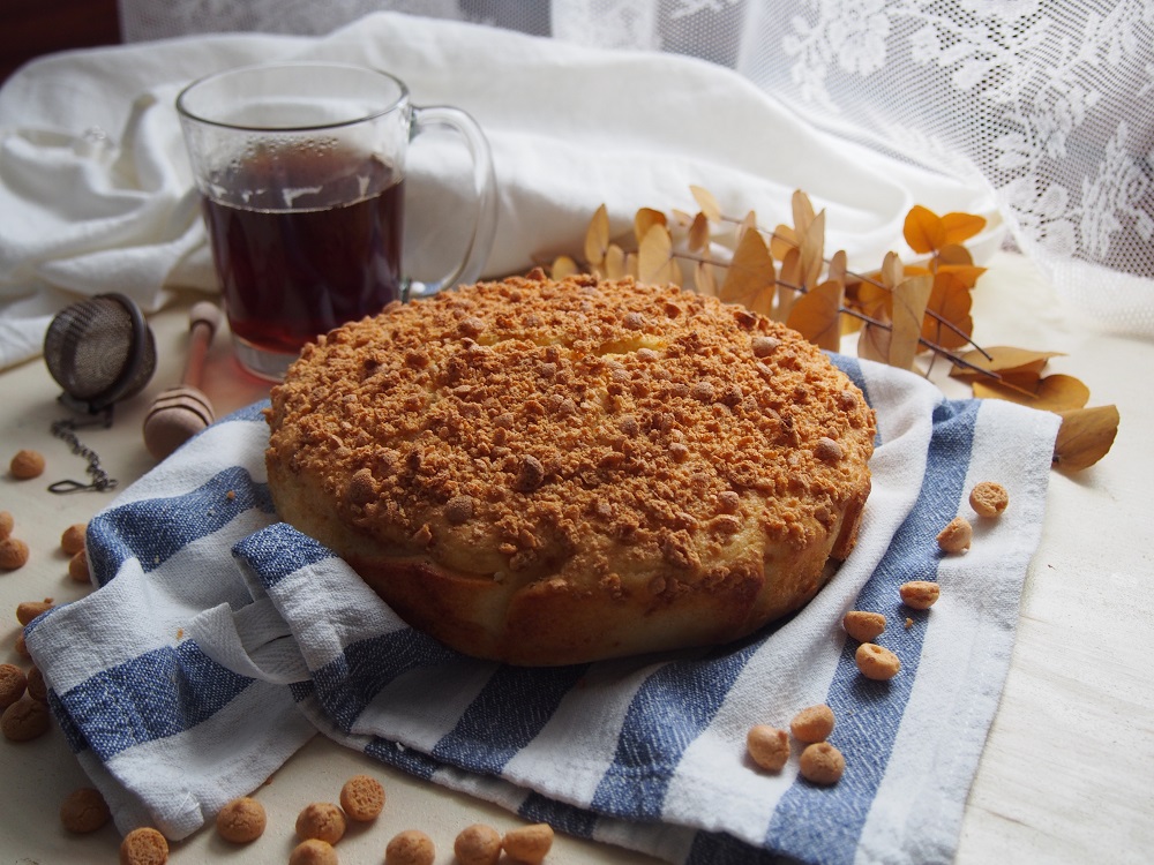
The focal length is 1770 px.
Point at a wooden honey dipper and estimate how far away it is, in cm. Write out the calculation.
Position in the image: (185, 395)
Opposite edges: (162, 458), (212, 303)
Size in pixels = sqrt((212 - 162)^2 + (458 - 303)^2) = 163 px
True size ≈ 6.0 cm
Depth = focal length * true size / size in pixels = 1770 * 6.0 / 163 = 65.2 cm
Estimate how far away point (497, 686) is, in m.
0.534
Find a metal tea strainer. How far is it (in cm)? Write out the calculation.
Position in the image: (97, 369)
Opposite edges: (76, 489), (113, 293)
Size in pixels = sqrt((113 - 76)^2 + (489 - 293)^2) = 199 px
True size ≈ 7.5 cm
Depth = focal length * true size / size in pixels = 1770 * 7.5 / 199 = 66.7 cm
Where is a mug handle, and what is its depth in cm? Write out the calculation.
Position in the image: (480, 190)
Opposite edges: (459, 110), (466, 280)
Size in pixels = sqrt((466 - 459)^2 + (280 - 110)^2) = 170 px
True size ≈ 7.0 cm
Depth = focal length * true size / size in pixels = 1770 * 7.0 / 170 = 72.9 cm
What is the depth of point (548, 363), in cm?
57.2
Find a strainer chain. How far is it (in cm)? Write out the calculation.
Position in the image: (88, 454)
Opposite edges: (59, 421), (98, 491)
Size in pixels = sqrt((98 - 59)^2 + (491 - 421)^2) = 80 px
True size ≈ 3.0 cm
Depth = focal length * true size / size in pixels = 1770 * 3.0 / 80 = 66.4 cm
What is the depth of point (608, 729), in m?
0.512
